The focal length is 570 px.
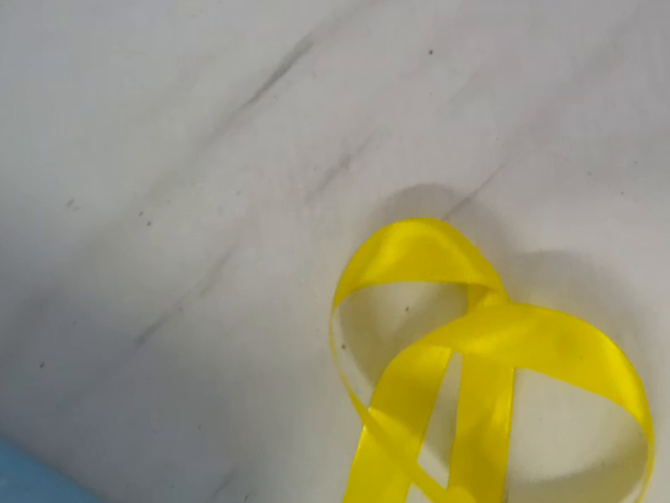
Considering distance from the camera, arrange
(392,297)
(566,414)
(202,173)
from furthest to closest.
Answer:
(202,173), (392,297), (566,414)

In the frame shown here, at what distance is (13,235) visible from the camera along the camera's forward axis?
9.07 inches

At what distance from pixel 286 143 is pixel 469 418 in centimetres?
10.2

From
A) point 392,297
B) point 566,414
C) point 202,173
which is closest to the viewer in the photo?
point 566,414

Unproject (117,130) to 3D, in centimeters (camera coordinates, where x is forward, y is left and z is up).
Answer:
(21.9, 6.8, 3.7)

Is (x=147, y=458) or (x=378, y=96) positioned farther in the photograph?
(x=147, y=458)

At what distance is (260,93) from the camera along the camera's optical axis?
0.664 ft

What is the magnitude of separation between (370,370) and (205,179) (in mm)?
80

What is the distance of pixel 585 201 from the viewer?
16.4 cm

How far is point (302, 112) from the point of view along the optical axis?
197 millimetres

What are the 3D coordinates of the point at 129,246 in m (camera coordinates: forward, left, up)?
(0.216, 0.064, 0.001)

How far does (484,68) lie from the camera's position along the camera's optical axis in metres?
0.177

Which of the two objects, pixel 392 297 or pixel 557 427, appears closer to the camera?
pixel 557 427

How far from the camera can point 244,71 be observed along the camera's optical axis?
20.5cm

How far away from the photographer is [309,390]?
0.192m

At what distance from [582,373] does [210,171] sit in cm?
13.5

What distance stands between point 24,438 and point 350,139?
0.145 m

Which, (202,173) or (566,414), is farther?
(202,173)

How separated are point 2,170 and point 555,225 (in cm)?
18.7

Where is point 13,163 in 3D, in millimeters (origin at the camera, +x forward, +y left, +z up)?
(232, 103, 27)

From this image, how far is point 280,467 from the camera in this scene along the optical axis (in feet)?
0.637

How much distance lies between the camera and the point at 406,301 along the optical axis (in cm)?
18.2
